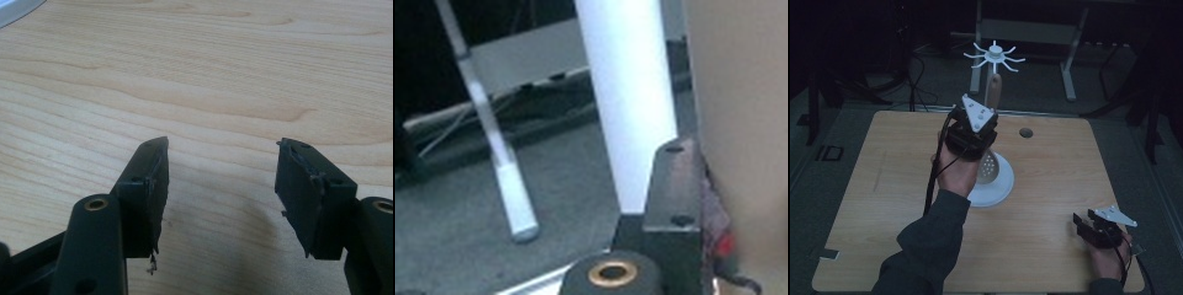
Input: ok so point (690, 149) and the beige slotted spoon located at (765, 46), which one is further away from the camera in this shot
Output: point (690, 149)
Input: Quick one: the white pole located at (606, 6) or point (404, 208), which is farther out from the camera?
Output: point (404, 208)
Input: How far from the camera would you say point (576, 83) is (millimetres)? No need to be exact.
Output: 2144
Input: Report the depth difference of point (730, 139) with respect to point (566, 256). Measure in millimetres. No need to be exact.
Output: -1326
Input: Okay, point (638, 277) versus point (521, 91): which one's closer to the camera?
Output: point (638, 277)
